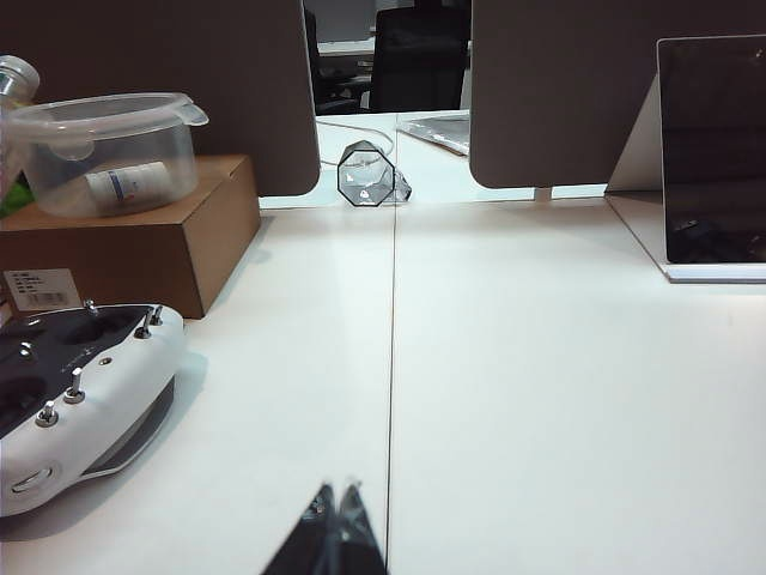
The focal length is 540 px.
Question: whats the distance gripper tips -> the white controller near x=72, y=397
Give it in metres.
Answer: 0.255

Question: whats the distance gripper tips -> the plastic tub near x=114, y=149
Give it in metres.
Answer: 0.446

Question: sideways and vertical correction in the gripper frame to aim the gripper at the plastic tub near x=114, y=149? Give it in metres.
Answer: 0.224 left, 0.038 down

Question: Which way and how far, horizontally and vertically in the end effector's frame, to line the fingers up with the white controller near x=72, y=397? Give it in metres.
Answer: 0.163 left, 0.112 down

